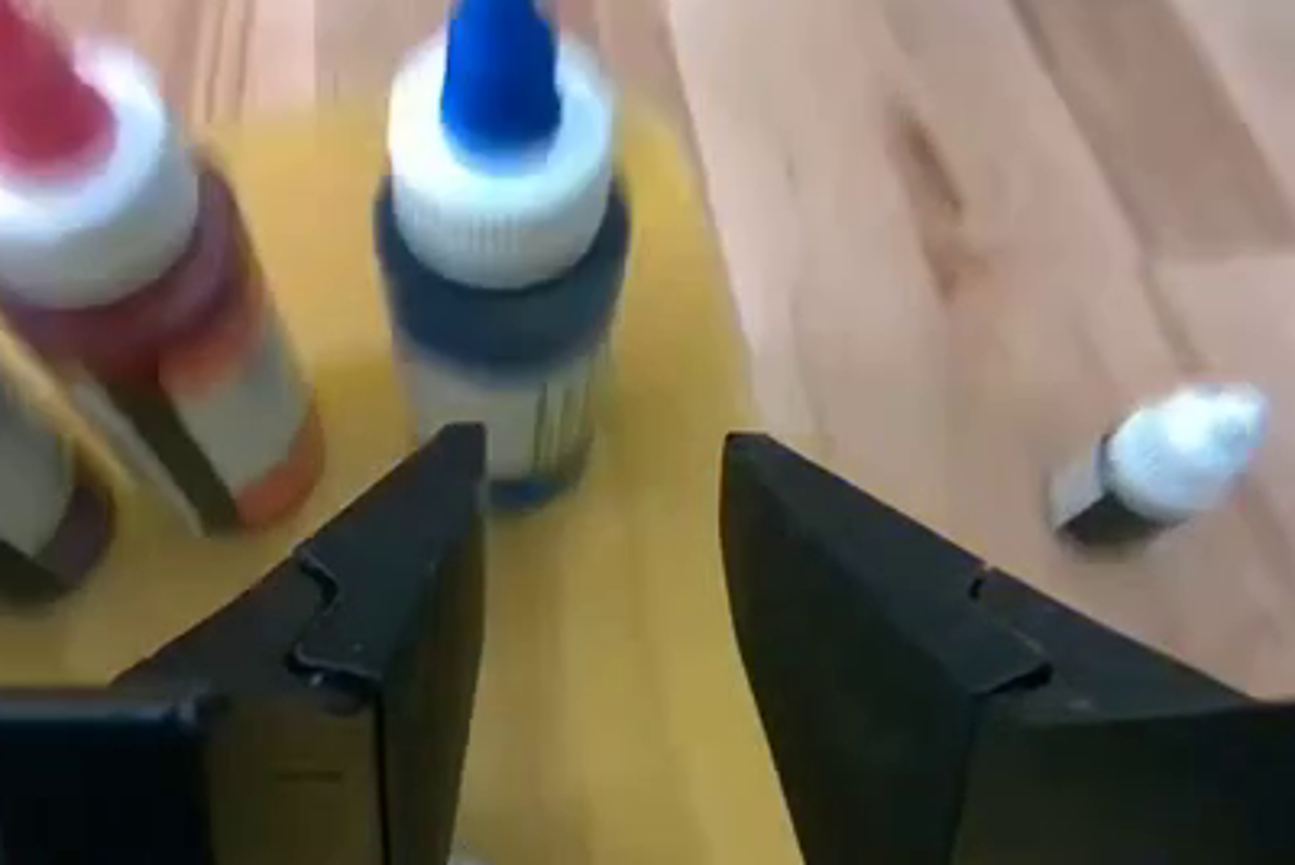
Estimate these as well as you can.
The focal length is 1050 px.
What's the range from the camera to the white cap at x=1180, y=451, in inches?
6.5 inches
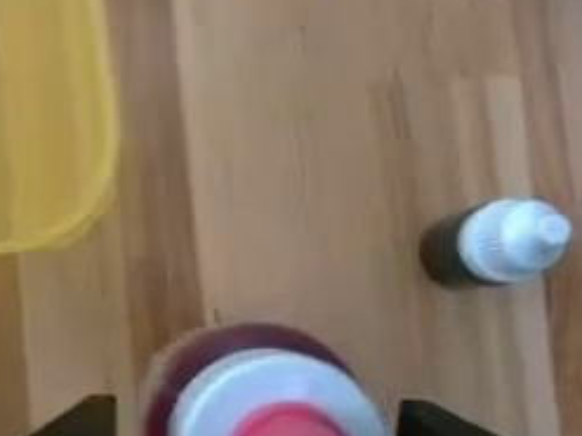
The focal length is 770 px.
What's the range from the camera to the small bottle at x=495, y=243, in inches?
6.1 inches
